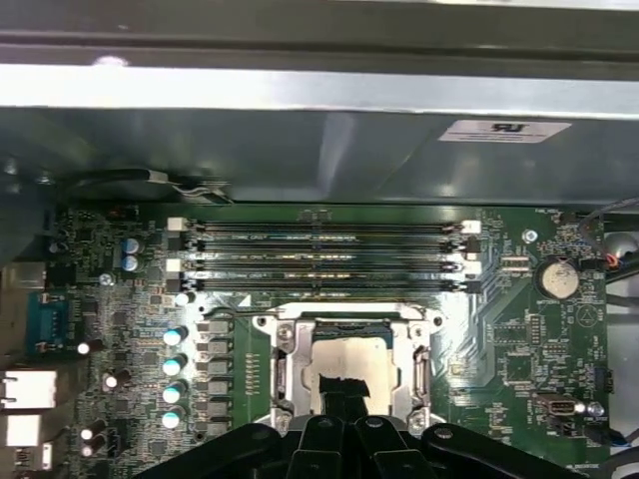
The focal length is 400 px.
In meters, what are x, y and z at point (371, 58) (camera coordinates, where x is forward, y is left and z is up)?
(0.066, -0.009, 0.031)

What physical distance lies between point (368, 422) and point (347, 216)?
0.121m

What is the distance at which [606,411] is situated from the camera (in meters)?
0.216

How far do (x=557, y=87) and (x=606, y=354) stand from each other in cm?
21.3

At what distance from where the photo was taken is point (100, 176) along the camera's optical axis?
15.4cm

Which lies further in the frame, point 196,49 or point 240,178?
point 240,178

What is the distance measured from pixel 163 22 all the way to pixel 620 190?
0.200 m

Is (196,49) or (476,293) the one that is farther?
(476,293)

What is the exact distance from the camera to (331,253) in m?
0.214

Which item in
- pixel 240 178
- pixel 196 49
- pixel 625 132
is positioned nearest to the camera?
pixel 196 49

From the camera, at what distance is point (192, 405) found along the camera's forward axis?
209 mm

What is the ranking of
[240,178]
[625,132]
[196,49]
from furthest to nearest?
[240,178], [625,132], [196,49]

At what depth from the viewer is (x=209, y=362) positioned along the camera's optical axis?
0.205 m

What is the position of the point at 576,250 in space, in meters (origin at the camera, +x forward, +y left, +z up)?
(0.221, -0.146, -0.003)

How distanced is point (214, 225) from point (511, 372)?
18.1cm

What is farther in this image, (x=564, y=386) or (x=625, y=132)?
(x=564, y=386)

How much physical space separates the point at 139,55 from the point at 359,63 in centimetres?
3.7

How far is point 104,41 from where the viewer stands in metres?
0.064

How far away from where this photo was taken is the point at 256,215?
215mm

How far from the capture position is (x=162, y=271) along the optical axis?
21.2 centimetres

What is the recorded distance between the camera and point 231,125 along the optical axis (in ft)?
0.365

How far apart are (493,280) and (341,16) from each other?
0.620 ft

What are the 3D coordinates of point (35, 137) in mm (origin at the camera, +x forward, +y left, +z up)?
(118, 85, 33)
